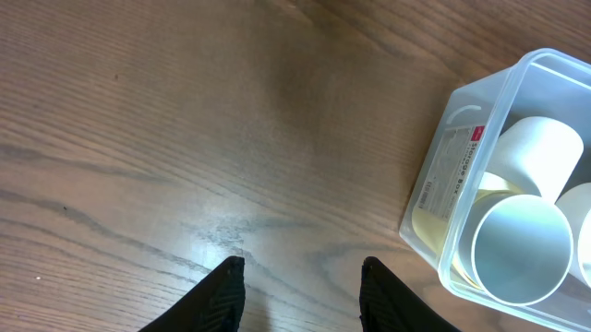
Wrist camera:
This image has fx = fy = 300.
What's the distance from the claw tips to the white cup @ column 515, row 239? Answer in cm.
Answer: roughly 20.7 centimeters
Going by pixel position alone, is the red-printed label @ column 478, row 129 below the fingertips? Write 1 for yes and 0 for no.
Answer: 0
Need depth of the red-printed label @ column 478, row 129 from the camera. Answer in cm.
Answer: roughly 22.1 centimeters
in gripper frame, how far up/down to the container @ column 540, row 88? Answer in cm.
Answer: 2.7 centimeters up
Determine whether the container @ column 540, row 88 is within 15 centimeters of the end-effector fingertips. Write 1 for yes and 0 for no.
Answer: 0
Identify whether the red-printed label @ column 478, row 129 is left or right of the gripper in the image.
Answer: right
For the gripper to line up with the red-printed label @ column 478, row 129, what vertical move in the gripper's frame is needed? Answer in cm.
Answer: 0.1 centimeters up
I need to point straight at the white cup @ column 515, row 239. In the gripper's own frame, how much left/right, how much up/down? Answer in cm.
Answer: 16.3 centimeters right, 7.2 centimeters down
